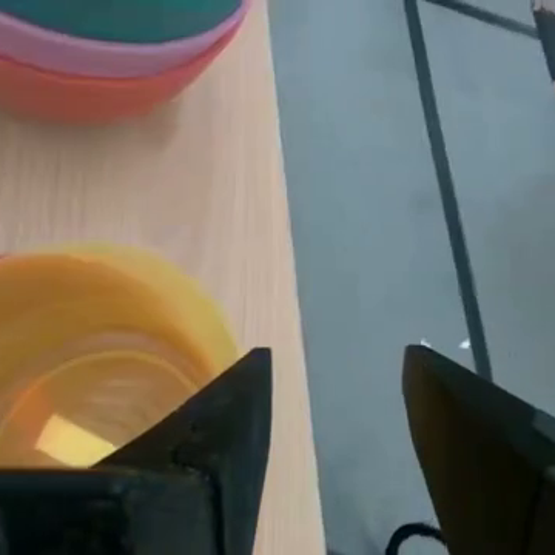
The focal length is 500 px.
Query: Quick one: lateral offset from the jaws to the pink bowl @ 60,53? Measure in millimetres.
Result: About 84 mm to the left.
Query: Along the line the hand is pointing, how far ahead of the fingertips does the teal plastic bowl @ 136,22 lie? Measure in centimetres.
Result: Close to 7.6 cm.
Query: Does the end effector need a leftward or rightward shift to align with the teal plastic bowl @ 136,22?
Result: Easy: left.
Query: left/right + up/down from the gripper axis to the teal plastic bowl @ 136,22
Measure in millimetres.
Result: It's 57 mm to the left and 77 mm up in the gripper's frame.
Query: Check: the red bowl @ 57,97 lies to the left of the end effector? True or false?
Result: True
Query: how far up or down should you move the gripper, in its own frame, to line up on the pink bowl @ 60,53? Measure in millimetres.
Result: For the arm to point straight at the pink bowl @ 60,53, its up/down shift in the gripper's own frame is 68 mm up.
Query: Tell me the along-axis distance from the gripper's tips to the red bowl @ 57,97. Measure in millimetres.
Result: It's 105 mm.
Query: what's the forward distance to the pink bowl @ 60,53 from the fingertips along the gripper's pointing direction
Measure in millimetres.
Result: 79 mm in the pointing direction.
